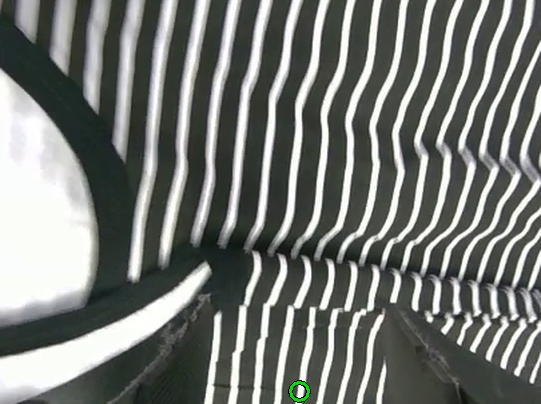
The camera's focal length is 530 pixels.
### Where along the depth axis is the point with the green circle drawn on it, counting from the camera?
approximately 9 in

